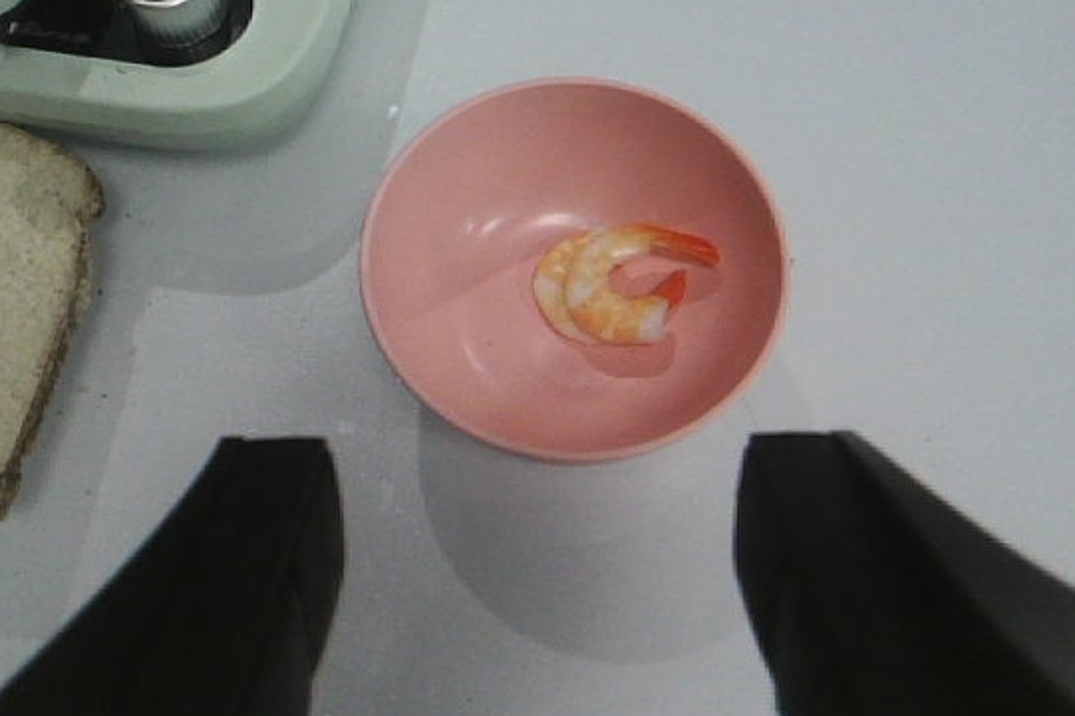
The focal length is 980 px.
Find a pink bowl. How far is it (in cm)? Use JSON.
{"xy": [537, 162], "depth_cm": 35.2}
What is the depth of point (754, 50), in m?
0.418
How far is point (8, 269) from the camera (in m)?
0.333
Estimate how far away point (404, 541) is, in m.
0.324
